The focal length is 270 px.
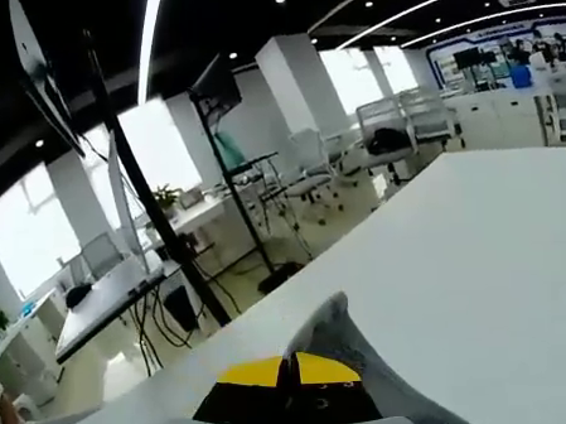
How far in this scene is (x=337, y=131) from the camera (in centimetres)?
411.9

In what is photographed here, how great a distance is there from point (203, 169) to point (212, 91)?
10.432 ft

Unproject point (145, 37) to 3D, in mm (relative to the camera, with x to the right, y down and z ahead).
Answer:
(-1460, -1938, 2158)

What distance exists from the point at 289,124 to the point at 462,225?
4.253m

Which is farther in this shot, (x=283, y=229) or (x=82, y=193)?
(x=82, y=193)

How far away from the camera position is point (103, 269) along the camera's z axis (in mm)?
2693

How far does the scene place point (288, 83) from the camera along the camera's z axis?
3916 mm

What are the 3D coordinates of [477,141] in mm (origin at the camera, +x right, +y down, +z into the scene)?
(1765, -688, 1920)

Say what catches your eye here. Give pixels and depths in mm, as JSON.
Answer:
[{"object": "table", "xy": [494, 245], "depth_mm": 283}]

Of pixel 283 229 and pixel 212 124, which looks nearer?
pixel 212 124

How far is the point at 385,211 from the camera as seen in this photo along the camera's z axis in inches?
21.63

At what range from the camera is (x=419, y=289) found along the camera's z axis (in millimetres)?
291

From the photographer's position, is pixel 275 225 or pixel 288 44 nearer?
pixel 275 225

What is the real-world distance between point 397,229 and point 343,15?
16.396 ft

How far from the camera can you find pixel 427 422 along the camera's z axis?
0.131 metres

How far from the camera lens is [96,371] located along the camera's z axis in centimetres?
184.6

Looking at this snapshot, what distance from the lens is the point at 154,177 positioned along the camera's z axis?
4.182m

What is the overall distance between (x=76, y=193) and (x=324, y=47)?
5545 mm
